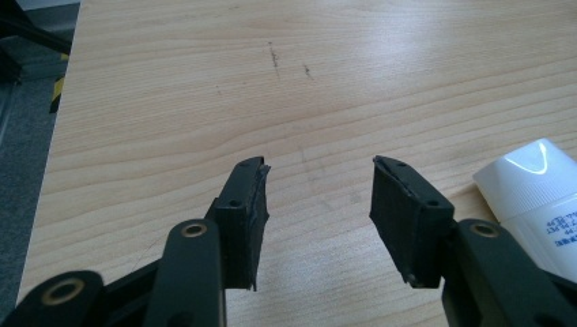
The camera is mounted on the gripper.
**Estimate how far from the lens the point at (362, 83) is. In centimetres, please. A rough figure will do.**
approximately 20 cm

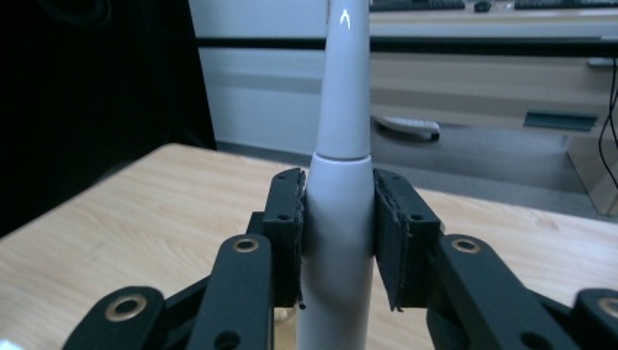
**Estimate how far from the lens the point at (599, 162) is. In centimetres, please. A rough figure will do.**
approximately 131 cm

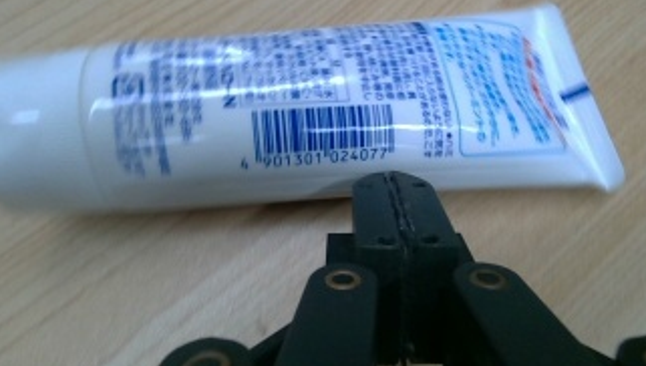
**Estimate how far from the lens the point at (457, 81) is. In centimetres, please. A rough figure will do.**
approximately 11 cm

